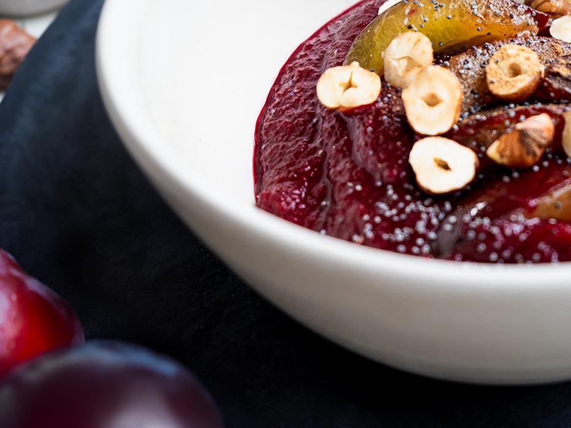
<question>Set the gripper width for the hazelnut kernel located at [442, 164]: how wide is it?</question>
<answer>The hazelnut kernel located at [442, 164]: about 1.2cm.</answer>
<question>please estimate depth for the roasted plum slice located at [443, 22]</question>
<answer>24.3cm, roughly.</answer>
